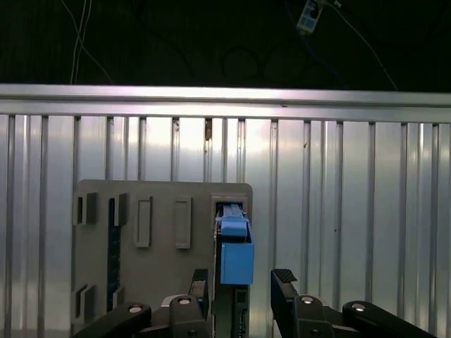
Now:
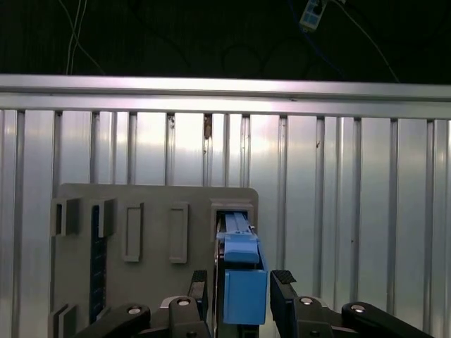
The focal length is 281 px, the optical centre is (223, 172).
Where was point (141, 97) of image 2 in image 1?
[149, 104]
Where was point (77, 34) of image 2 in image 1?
[82, 37]
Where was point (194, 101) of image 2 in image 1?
[196, 107]
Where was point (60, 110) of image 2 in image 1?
[79, 115]
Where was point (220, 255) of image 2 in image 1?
[218, 232]
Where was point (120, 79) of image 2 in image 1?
[131, 88]
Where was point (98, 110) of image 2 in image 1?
[112, 116]
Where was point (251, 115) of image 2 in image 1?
[246, 119]
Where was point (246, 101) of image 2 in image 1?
[242, 106]
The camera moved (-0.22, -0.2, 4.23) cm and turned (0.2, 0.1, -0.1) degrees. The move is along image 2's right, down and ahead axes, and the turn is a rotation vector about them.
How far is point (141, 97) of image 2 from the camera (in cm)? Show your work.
In image 1: (149, 104)
Lens distortion: small
Without the rotation = (149, 104) rotated by (-0.2, -0.1, 0.1) degrees = (149, 105)
Parallax in x = 149 - 141 = 8 px, too small to triangulate
Depth by eye ≈ 29.7 cm
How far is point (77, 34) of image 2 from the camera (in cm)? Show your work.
In image 1: (82, 37)
Lens distortion: small
Without the rotation = (82, 37) rotated by (-0.2, -0.1, 0.1) degrees = (82, 38)
Parallax in x = 82 - 77 = 5 px, too small to triangulate
Depth by eye ≈ 111.9 cm
